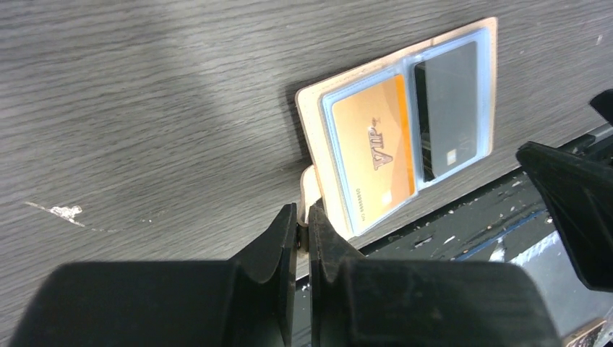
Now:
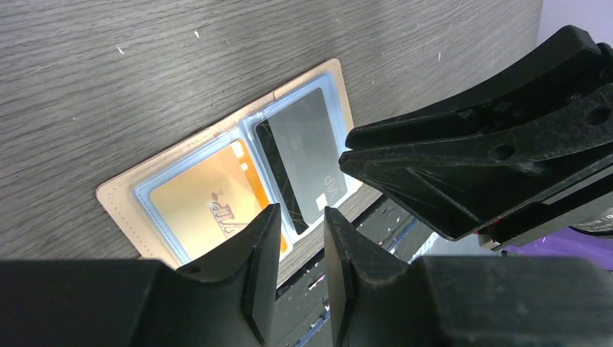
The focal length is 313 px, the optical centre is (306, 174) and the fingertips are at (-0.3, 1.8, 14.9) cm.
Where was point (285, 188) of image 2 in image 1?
[424, 133]
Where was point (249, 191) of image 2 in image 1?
[398, 125]
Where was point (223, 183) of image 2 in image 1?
[382, 111]
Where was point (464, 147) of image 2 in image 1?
out of view
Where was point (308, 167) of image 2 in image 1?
[447, 118]
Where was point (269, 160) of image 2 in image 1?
[418, 101]
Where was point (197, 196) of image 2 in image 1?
[362, 118]
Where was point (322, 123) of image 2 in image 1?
[469, 77]
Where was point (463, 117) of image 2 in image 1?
out of view
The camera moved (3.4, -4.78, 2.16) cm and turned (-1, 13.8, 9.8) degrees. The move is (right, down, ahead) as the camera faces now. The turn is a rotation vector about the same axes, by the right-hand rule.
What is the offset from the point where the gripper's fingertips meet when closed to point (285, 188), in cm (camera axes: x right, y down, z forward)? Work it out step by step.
Match in image 1: (424, 133)
Lens distortion: small
With the camera's turn undone = (424, 133) rotated by (1, -13.8, -9.8) degrees = (336, 118)
Parallax in y = 118 - 188 = -70 px
Pixels from centre = 118 - 174 = -56 px
Depth = (focal length × move down - pixels from centre × move ahead) / parallax = (313 × (-4.78) - (-56) × 2.16) / (-70) = (-1496.14 - (-120.96)) / (-70) = -1375.18 / (-70) = 19.6 cm
Right of the camera = (x - centre x) × depth / focal length = (285 - 306) × 19.6 / 313 = -1.3 cm
Down from the camera = (y - centre y) × depth / focal length = (188 - 174) × 19.6 / 313 = 0.9 cm
From the fingertips = (right, down, depth) - fingertips = (-1.3, 0.9, 19.6) - (-0.3, 1.8, 14.9) = (-1.0, -0.9, 4.7) cm
Would the fingertips close on that exact spot? no
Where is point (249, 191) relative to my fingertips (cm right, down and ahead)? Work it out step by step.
Match in image 1: (398, 125)
Lens distortion: small
With the camera's turn undone = (398, 125) rotated by (1, -13.8, -9.8) degrees = (311, 113)
Parallax in y = 113 - 191 = -78 px
Pixels from centre = 113 - 174 = -61 px
Depth = (focal length × move down - pixels from centre × move ahead) / parallax = (313 × (-4.78) - (-61) × 2.16) / (-78) = (-1496.14 - (-131.76)) / (-78) = -1364.38 / (-78) = 17.5 cm
Right of the camera = (x - centre x) × depth / focal length = (249 - 306) × 17.5 / 313 = -3.2 cm
Down from the camera = (y - centre y) × depth / focal length = (191 - 174) × 17.5 / 313 = 1.0 cm
From the fingertips = (right, down, depth) - fingertips = (-3.2, 1.0, 17.5) - (-0.3, 1.8, 14.9) = (-2.9, -0.8, 2.6) cm
Would the fingertips close on that exact spot? no
